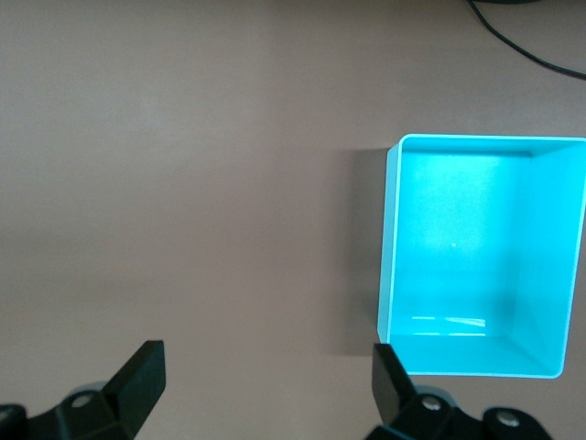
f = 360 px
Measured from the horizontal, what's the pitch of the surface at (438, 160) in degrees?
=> 1
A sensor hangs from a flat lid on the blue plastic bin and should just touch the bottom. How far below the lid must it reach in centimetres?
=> 10.7
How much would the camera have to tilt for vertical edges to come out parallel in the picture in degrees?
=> 82
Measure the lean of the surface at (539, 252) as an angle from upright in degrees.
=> 0
